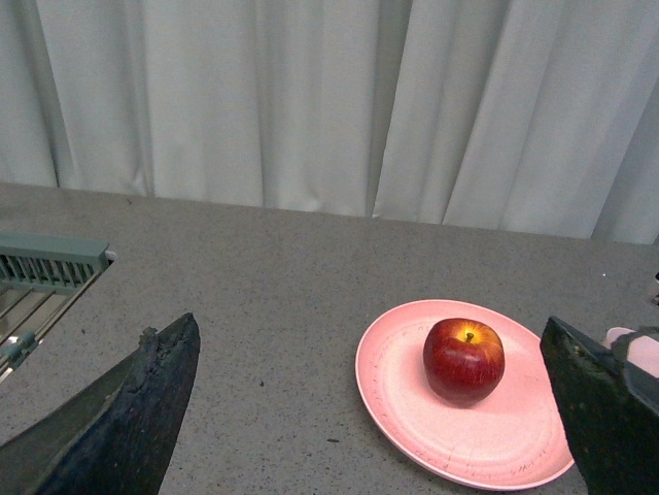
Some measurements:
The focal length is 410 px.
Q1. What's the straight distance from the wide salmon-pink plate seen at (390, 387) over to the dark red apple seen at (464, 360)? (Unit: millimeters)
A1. about 87 millimeters

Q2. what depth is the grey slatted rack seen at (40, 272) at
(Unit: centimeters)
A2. about 61.6 centimeters

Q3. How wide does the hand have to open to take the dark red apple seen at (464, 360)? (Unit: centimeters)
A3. about 7.4 centimeters

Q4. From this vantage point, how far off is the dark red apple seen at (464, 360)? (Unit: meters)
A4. about 0.378 meters

